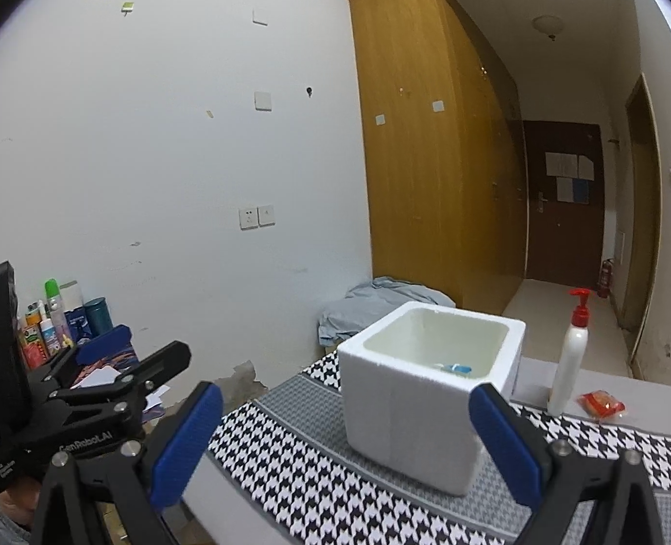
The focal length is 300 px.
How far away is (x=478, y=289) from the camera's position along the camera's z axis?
1708 mm

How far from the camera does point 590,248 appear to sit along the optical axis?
2614mm

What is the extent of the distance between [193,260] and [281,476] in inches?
36.15

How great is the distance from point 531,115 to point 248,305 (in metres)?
3.825

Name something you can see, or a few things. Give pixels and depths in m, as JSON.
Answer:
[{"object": "checked mat", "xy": [345, 492], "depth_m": 0.283}, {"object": "foam box", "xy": [421, 400], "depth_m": 0.254}, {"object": "pump bottle", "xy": [569, 357], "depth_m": 0.309}]

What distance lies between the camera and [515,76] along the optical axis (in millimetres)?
2652

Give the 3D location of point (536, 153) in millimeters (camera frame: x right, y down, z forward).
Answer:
(2447, -1543, 2852)

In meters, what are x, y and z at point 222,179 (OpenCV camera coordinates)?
(-0.448, -0.375, 1.085)

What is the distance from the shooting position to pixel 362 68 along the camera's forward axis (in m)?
1.507

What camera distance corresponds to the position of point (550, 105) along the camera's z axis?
8.236ft

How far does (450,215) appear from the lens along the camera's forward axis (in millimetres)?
1415

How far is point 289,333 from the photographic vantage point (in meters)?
1.421

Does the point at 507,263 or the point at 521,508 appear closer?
the point at 521,508

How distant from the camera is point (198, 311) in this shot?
3.516 feet

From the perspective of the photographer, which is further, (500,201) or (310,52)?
(500,201)

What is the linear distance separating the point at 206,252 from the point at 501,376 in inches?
42.61

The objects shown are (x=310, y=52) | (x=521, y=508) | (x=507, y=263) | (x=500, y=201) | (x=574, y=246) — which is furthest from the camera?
(x=574, y=246)

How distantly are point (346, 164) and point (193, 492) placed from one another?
158.4cm
